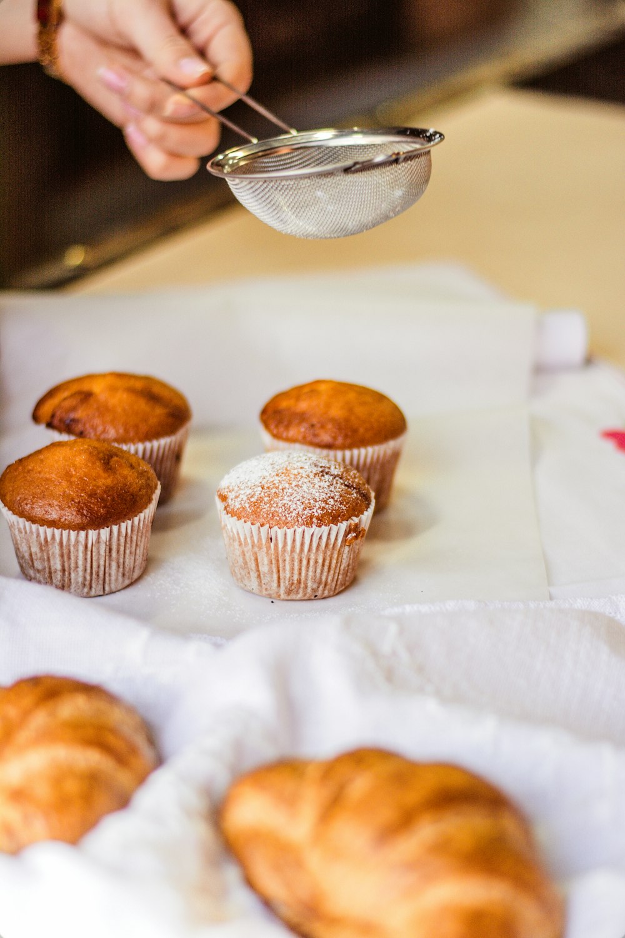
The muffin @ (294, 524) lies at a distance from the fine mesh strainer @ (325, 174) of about 0.141 m.
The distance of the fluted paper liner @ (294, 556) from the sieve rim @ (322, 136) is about 0.184 m.
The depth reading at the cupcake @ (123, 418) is 0.653 m.
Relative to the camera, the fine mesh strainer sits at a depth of 0.596 m.
